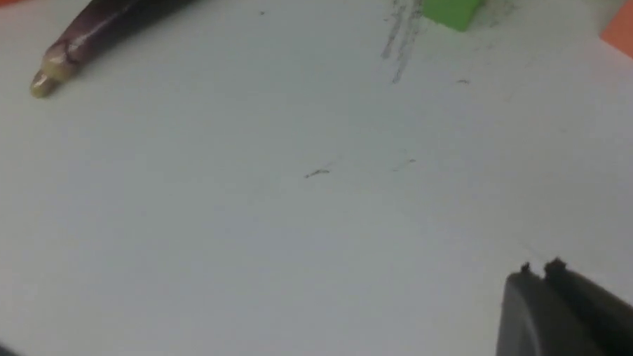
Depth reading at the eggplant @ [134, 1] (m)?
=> 0.459 m
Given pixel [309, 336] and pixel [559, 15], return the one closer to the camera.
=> pixel [309, 336]
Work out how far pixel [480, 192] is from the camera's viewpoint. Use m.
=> 0.433 m
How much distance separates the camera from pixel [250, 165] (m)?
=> 0.443 m
